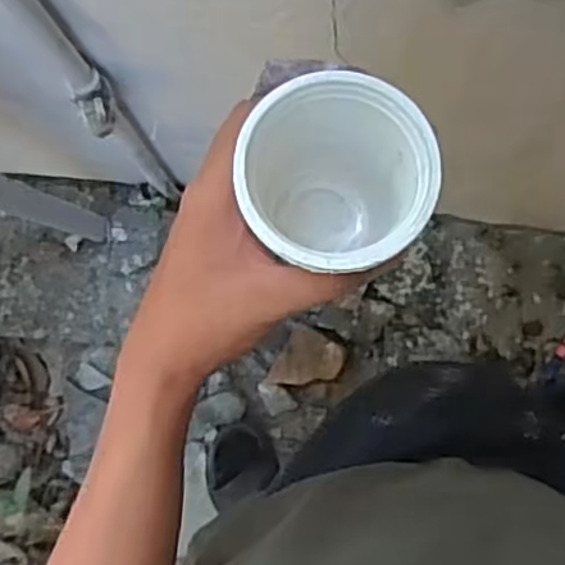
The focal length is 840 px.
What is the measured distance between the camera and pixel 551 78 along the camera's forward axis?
4.481 feet

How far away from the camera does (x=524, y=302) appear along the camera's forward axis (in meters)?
1.418

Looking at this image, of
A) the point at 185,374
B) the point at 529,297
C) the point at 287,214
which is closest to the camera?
the point at 185,374

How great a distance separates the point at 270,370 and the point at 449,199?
435mm

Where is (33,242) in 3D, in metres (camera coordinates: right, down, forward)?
(-0.396, -0.066, 1.369)

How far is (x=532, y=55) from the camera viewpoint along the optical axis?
1349 millimetres

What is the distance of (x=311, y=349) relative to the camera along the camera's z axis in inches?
55.52

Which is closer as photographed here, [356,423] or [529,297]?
[356,423]

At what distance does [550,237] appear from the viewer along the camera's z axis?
1.411 m

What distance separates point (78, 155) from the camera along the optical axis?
4.308 ft

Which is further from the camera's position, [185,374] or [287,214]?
[287,214]

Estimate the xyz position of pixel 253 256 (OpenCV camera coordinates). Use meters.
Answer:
(-0.013, -0.012, 0.384)

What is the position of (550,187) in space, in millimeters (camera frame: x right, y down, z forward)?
(472, -166, 1443)

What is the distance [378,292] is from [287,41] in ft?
2.523

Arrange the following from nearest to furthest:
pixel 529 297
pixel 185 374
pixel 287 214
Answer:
pixel 185 374 → pixel 287 214 → pixel 529 297

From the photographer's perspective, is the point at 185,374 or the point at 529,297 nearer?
the point at 185,374

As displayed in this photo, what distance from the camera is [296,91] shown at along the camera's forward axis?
0.367m

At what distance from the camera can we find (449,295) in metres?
1.412

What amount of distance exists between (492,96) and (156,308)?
3.708 feet

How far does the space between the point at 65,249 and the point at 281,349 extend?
0.387 metres

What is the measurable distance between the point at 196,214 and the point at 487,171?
115.1 centimetres

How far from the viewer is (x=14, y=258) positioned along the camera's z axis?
1363 mm
